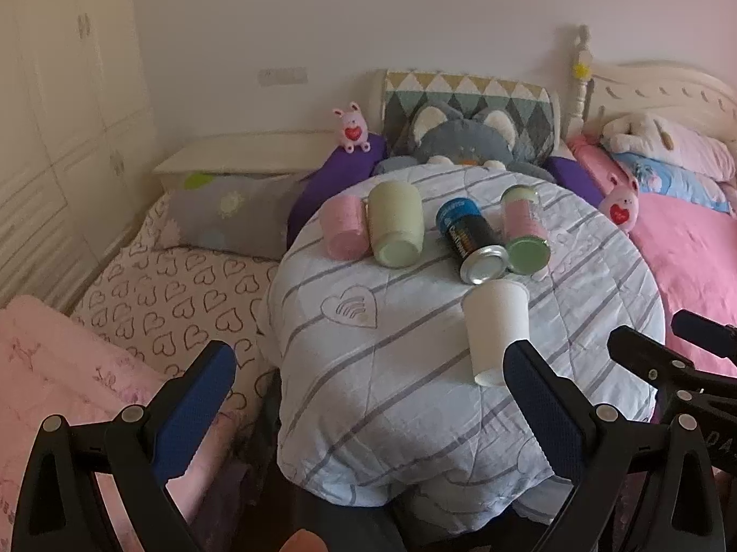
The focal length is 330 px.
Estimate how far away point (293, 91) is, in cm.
142.3
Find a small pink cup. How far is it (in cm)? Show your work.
Position in the image: (342, 213)
Endpoints: (340, 194), (348, 260)
Apparent span = √((348 - 340)² + (260 - 194)²) = 66 px
Actual span ≈ 8.9 cm
Distance from the camera = focal length × actual span / apparent span = 330 × 8.9 / 66 = 44.5 cm
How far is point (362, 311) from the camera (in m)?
0.368
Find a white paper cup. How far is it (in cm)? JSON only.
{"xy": [495, 308], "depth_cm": 29.0}
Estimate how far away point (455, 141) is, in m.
1.038
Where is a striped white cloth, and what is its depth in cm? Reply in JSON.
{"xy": [384, 410], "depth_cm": 28.0}
